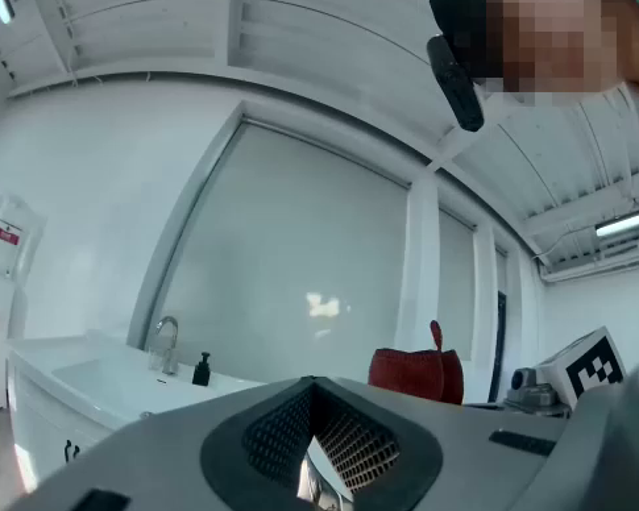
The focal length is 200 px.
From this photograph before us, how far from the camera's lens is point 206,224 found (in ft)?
3.658

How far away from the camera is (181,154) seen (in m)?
1.030

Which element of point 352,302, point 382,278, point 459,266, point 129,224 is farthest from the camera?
point 459,266

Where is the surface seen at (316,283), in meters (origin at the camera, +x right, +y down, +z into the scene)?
(-0.016, 0.176, 1.224)

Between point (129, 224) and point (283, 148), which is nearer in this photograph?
point (129, 224)

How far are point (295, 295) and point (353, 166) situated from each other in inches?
47.32

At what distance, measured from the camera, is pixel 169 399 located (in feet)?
1.601

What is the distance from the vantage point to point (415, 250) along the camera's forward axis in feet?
4.837

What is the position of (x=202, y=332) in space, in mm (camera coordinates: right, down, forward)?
(-639, 406, 921)

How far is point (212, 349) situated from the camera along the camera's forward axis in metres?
0.911

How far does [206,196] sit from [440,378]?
141.3 centimetres

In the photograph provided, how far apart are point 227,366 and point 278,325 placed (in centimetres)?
37.0

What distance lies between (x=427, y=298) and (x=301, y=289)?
2.975 feet

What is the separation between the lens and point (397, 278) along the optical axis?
4.757 feet

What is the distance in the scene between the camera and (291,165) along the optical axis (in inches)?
57.19

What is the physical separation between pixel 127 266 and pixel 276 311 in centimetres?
84.3

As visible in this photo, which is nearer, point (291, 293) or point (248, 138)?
point (291, 293)

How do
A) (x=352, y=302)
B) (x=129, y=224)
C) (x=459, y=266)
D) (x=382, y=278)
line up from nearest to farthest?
1. (x=129, y=224)
2. (x=352, y=302)
3. (x=382, y=278)
4. (x=459, y=266)

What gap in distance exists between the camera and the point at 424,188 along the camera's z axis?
166.1cm

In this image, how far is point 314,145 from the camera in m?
1.589

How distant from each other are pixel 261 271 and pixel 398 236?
1.110 meters

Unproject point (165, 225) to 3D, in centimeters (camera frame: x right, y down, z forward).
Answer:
(-80.4, -18.0, 88.8)

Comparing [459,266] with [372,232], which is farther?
[459,266]
